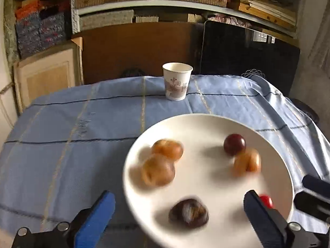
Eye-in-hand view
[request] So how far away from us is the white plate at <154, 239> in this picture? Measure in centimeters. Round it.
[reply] 15 cm.
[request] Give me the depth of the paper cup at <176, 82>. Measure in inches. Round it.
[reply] 15 in.
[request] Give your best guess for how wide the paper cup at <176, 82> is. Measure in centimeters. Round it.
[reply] 6 cm.
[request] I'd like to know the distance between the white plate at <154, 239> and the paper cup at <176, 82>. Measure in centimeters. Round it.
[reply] 33 cm.
